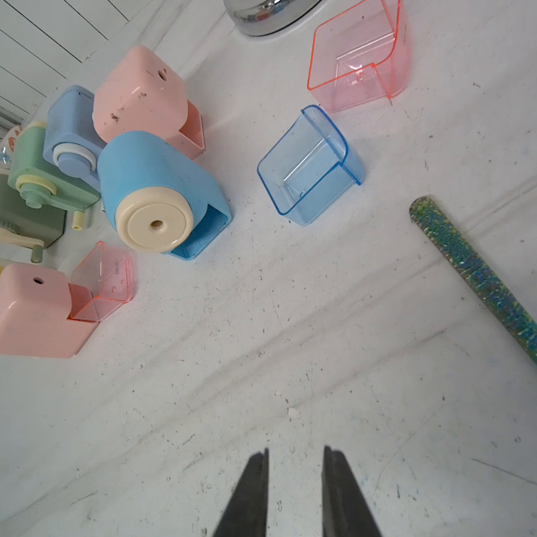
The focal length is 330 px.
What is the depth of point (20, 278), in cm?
29.1
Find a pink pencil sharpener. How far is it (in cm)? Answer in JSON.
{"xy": [143, 96], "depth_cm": 25.7}
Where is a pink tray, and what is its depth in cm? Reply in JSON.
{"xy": [376, 22], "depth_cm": 24.7}
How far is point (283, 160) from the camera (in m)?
0.257
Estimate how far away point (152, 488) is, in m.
0.247
